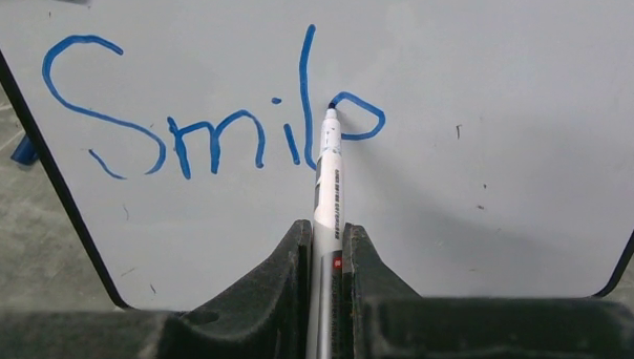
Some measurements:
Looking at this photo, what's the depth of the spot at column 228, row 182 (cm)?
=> approximately 21.8 cm
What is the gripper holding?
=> A white marker pen
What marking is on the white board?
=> Blue handwriting on it appears to spell "Smile".
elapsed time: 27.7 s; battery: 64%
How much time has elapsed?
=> The elapsed time is 27.7 seconds.
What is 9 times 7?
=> It's 63
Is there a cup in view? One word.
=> No
